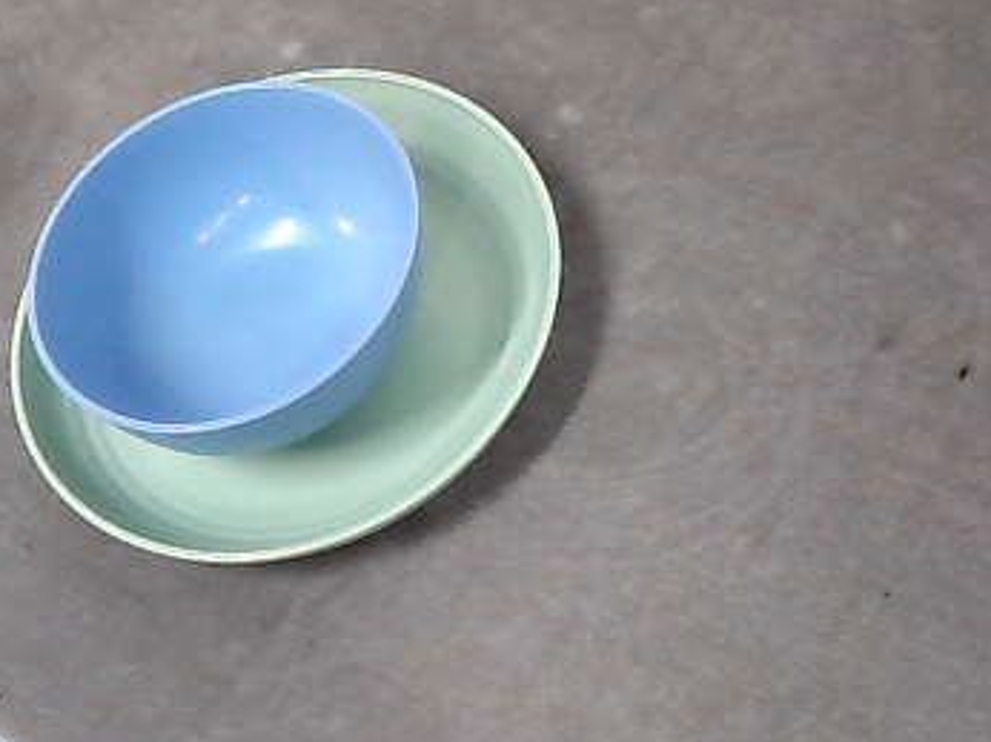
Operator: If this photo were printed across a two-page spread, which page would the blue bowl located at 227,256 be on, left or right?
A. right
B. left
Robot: B.
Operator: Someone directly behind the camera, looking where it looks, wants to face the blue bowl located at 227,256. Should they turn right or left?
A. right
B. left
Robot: B.
